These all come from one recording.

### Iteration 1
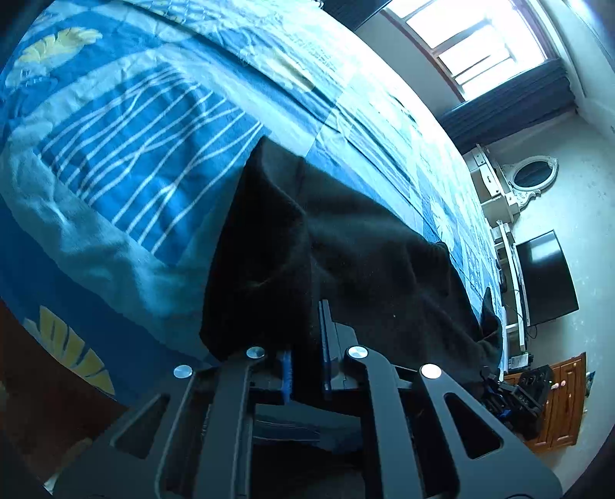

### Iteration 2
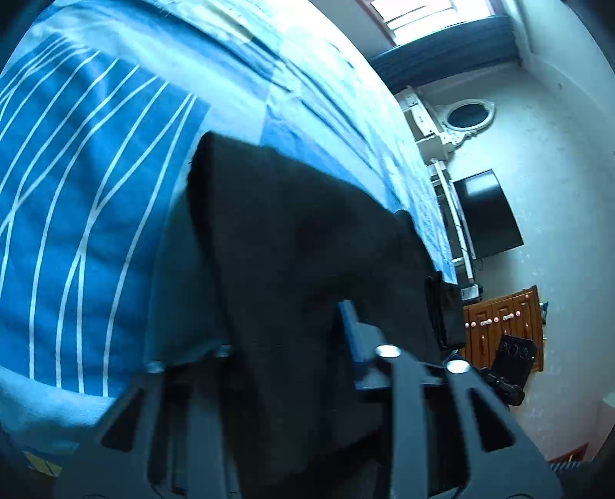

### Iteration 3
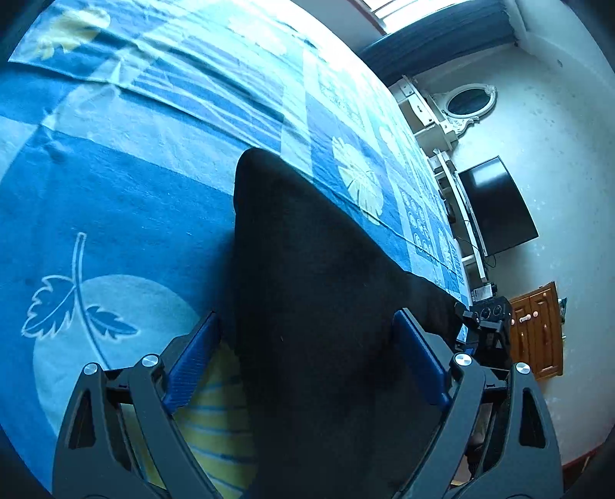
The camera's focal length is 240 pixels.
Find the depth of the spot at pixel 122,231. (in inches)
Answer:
Around 3.5 inches
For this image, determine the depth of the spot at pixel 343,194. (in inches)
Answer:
Around 10.0 inches
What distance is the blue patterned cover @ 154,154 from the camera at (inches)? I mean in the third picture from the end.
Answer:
Around 5.0 inches
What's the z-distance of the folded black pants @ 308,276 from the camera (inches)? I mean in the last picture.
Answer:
Around 4.2 inches
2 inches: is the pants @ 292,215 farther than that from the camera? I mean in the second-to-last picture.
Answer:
Yes
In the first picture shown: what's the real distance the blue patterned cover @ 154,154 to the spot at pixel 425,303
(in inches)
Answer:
Around 11.5 inches
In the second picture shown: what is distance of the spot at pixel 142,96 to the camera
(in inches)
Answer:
Around 3.2 inches
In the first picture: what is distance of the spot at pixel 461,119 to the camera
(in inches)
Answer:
Around 86.5 inches
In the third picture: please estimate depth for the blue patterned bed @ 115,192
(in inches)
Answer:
Around 3.5 inches
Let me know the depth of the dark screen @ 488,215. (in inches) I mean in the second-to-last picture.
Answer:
Around 65.1 inches
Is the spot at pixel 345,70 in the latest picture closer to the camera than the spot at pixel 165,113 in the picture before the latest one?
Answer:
No
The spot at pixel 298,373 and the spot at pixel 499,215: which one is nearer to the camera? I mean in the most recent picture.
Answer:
The spot at pixel 298,373
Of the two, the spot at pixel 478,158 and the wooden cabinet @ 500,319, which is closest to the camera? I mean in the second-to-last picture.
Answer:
The wooden cabinet @ 500,319
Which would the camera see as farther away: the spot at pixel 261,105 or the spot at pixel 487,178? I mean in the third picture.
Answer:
The spot at pixel 487,178
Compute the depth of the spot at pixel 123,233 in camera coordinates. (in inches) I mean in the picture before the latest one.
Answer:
Around 2.7 inches
